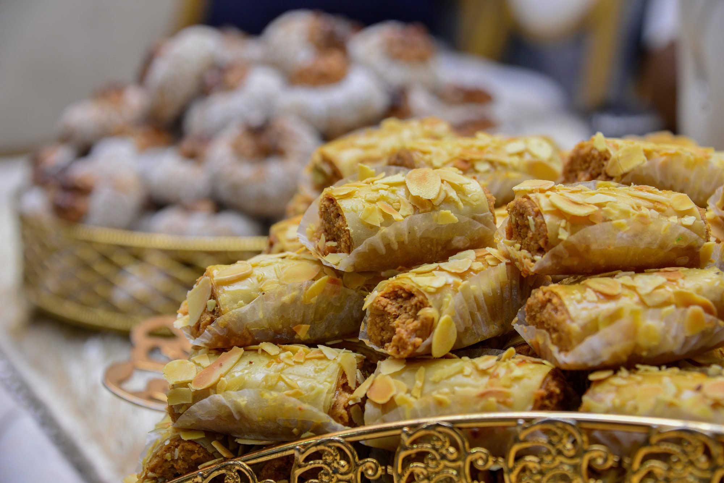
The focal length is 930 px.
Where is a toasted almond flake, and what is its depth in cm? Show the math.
Position in the image: (216, 369)
Opposite edges: (191, 388), (241, 348)
Span in pixels = sqrt((241 - 191)**2 + (388 - 348)**2) = 64 px
Physical span ~ 1.8 cm
Distance = focal length * physical span / span in pixels = 930 * 1.8 / 64 = 26.2 cm
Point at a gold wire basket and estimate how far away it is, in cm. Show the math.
Position in the image: (117, 270)
Opposite edges: (24, 275), (262, 249)
Span in pixels = sqrt((262 - 24)**2 + (275 - 249)**2) = 239 px
Physical span ~ 10.9 cm
Distance = focal length * physical span / span in pixels = 930 * 10.9 / 239 = 42.4 cm
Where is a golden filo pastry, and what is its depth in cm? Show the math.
Position in the image: (603, 229)
Opposite edges: (506, 226), (708, 232)
Span in pixels = sqrt((708 - 506)**2 + (232 - 226)**2) = 202 px
Physical span ~ 5.2 cm
Distance = focal length * physical span / span in pixels = 930 * 5.2 / 202 = 23.9 cm
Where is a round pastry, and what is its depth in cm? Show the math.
Position in the image: (200, 221)
Opposite edges: (140, 218), (260, 225)
Span in pixels = sqrt((260 - 140)**2 + (225 - 218)**2) = 120 px
Physical span ~ 5.6 cm
Distance = focal length * physical span / span in pixels = 930 * 5.6 / 120 = 43.4 cm
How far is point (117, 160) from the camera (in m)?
0.459
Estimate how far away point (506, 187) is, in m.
0.283
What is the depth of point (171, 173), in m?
0.455
